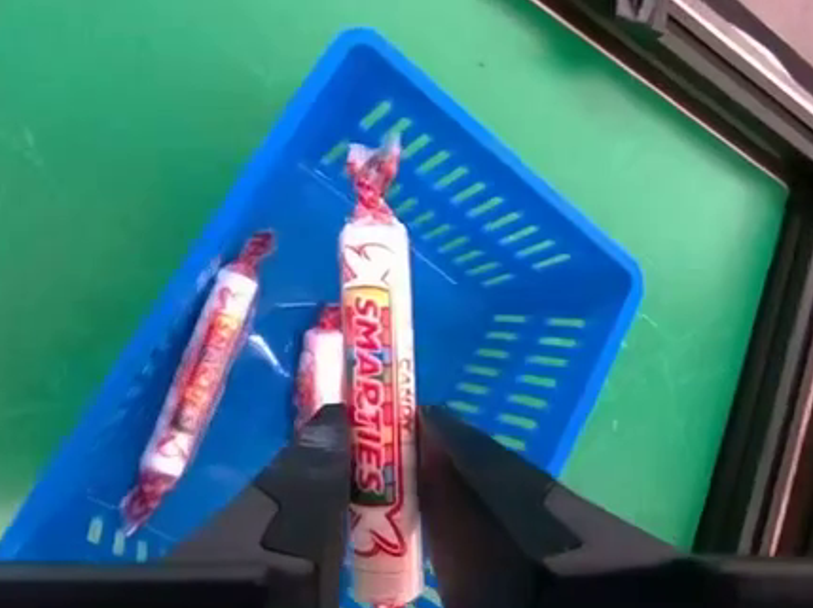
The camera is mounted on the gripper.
Question: From which side should air be blown at the black frame rail @ 794,375 to move it away from the photo's middle, right or left?
Answer: left

Question: If the gripper closed right now aiming at the black frame rail @ 794,375, on which side of the black frame rail @ 794,375, from the camera's view, would the gripper close, right or left?
Answer: left

Question: If the photo were mistakenly rotated 180 degrees and then flipped left-to-right, which side of centre would the blue bin @ 529,281 be on, left or right?
Answer: right

